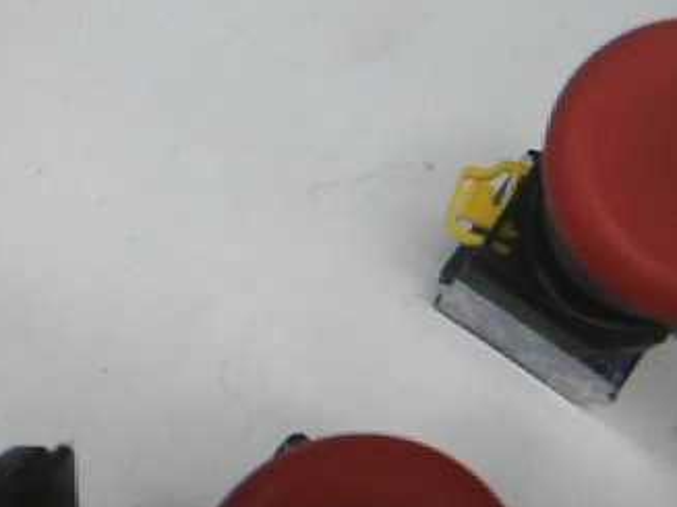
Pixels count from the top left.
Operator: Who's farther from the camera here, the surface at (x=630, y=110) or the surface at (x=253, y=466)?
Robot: The surface at (x=253, y=466)
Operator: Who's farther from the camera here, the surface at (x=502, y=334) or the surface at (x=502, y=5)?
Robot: The surface at (x=502, y=5)
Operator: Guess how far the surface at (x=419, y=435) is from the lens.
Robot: ~18.5 centimeters
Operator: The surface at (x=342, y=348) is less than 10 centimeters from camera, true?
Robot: No
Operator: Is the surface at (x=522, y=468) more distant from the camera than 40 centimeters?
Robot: No
